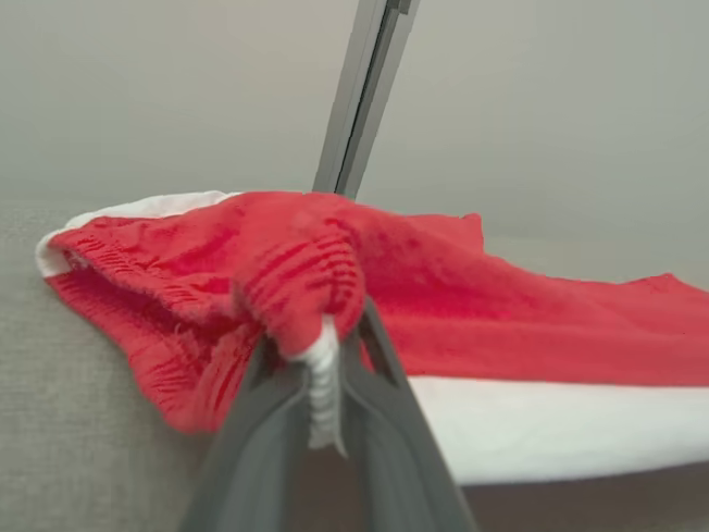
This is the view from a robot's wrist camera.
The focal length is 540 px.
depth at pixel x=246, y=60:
54.2 cm
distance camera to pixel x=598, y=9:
60.9 cm
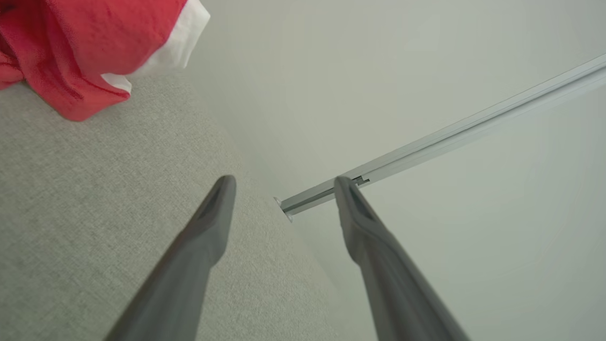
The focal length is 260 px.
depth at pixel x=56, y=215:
14.9 cm
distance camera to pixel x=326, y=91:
65.3 cm
